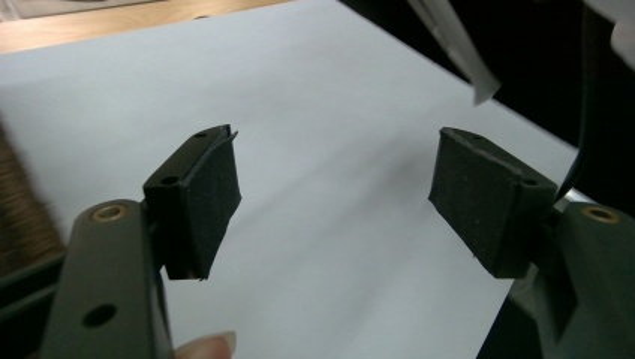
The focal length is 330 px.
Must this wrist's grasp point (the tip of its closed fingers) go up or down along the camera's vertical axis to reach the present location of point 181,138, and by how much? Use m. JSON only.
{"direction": "up", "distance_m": 0.035}

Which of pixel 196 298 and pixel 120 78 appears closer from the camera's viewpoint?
pixel 196 298

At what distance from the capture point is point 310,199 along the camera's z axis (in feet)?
0.98

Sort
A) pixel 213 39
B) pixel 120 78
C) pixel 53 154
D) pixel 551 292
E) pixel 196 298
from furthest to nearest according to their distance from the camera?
1. pixel 213 39
2. pixel 120 78
3. pixel 53 154
4. pixel 196 298
5. pixel 551 292

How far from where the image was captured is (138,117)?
312 millimetres

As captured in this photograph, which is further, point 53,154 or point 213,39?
point 213,39

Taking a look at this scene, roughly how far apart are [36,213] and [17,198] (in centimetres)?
2.1

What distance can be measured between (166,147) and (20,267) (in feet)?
0.44

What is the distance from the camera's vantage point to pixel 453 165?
3.93 inches

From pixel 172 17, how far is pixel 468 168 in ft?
1.71

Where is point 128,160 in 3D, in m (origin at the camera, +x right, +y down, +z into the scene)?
(-0.163, -0.016, 0.278)

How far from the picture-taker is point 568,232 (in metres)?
0.07

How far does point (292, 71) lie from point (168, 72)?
150 mm

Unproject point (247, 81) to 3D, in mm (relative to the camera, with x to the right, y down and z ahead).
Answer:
(-83, -117, 388)

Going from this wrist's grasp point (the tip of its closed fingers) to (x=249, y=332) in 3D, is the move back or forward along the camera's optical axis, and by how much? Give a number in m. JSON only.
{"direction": "forward", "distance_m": 0.108}

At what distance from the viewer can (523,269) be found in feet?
0.27

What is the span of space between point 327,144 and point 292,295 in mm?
169

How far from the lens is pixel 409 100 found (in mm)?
444

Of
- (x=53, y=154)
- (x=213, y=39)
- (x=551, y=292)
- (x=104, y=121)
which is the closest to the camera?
(x=551, y=292)

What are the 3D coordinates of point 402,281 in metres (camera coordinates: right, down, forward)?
(0.070, 0.084, 0.268)

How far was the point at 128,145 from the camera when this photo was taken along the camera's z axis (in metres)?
0.29

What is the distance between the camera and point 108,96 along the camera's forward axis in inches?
12.61

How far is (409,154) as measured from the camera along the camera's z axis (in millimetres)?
371

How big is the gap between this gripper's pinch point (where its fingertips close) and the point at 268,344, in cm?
16.0

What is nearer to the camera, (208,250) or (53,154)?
(208,250)

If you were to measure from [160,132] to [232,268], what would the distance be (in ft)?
0.51

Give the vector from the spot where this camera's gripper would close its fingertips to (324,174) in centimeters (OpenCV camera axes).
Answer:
(0.2, -0.1, 21.4)
